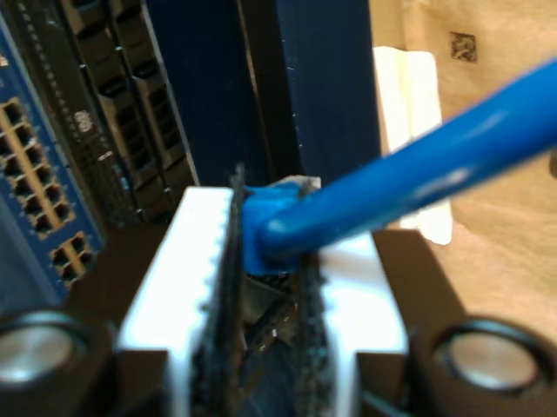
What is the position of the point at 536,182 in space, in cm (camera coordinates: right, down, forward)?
(17.4, -1.6, 36.9)

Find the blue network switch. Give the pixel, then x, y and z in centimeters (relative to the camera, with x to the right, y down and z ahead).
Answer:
[30,174], at (-15.3, -2.0, 32.2)

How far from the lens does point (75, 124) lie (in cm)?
32.8

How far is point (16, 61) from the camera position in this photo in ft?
0.967

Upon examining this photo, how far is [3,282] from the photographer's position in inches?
16.52

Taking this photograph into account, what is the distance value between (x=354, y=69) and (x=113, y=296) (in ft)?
1.310

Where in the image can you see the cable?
(418, 166)

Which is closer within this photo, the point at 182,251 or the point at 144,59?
the point at 182,251

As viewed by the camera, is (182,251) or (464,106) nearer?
(182,251)

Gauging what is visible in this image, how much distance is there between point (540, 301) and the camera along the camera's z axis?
1.389 ft

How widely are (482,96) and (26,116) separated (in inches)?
11.11

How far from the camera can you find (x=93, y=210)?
35.7 centimetres

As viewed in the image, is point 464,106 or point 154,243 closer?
point 154,243

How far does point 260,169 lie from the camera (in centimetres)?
53.0

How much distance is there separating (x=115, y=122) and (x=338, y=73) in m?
0.202

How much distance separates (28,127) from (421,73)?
0.256 metres

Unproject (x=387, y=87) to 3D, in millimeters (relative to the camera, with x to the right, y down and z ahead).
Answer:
(76, -89, 396)

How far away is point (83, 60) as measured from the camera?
319 millimetres

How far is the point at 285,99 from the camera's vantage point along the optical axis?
50.3 centimetres
